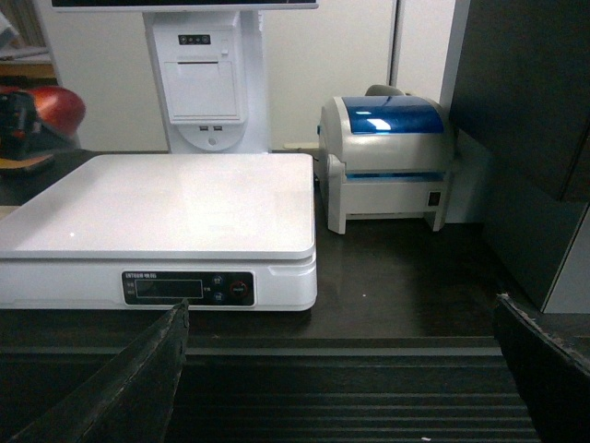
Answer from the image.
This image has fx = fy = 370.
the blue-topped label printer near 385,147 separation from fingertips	43.3 cm
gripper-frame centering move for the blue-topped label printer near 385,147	9.8 cm right; 8.5 cm down
